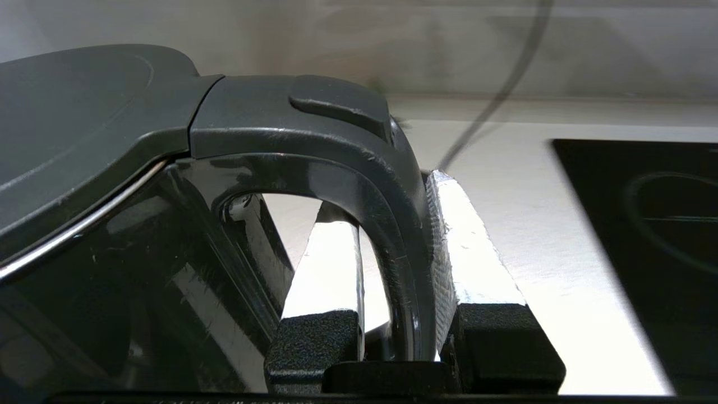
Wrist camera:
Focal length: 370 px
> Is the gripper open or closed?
Partly open, around the handle
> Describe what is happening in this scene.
A gripper with silvery, tape-like fingers is positioned around the handle of a dark grey kettle-like appliance with a glossy, see-through body. It stands on a light countertop, with a black cooktop to the right. A cable runs down the pale wall behind.
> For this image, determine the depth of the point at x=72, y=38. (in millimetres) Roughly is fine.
436
